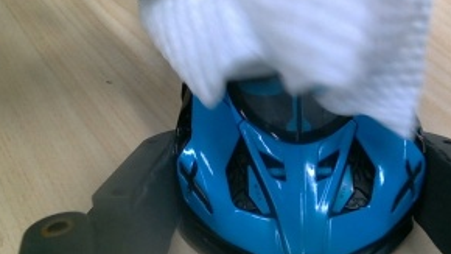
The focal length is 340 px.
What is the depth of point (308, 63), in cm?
6.9
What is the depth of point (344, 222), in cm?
7.5
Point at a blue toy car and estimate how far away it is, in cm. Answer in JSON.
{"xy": [300, 176], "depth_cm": 7.7}
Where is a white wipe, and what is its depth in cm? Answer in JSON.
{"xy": [318, 10], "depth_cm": 7.0}
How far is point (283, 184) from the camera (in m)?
0.077
